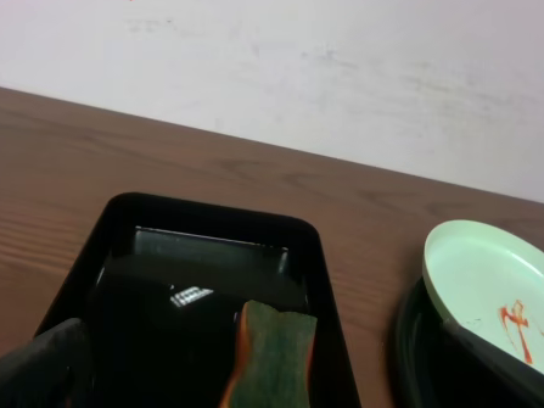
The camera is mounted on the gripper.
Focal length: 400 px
So how far away from us is point (50, 318) in this picture (cm)? Answer: Depth: 23.2 cm.
What is the true 3D distance from point (279, 395) to point (50, 318) (cm)? Answer: It's about 14.3 cm.
Which of point (279, 29) or point (289, 318) is the shorter distance from the camera? Answer: Point (289, 318), by the look of it.
Camera-to-point (285, 255) range (cm)? Answer: About 37.9 cm from the camera.
How far back from the lens is point (290, 130) (cm)? Answer: The depth is 60.0 cm.
How far is point (279, 395) from me, looking through this camera (cm)? Answer: It's about 23.0 cm away.
